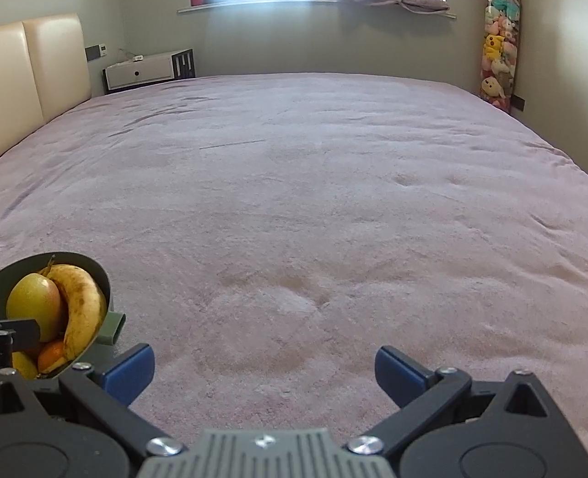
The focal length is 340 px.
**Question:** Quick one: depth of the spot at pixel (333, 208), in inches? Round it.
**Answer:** Looks like 20 in.

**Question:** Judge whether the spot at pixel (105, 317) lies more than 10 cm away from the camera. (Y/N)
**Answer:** Y

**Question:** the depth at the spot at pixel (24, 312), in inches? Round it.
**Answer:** I'd estimate 9 in.

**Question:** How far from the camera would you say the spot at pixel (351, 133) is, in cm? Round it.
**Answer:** That's 77 cm.

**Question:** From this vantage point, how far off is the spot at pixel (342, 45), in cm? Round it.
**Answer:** 203 cm or so.

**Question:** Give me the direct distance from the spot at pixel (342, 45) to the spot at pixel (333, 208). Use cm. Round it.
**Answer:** The distance is about 200 cm.

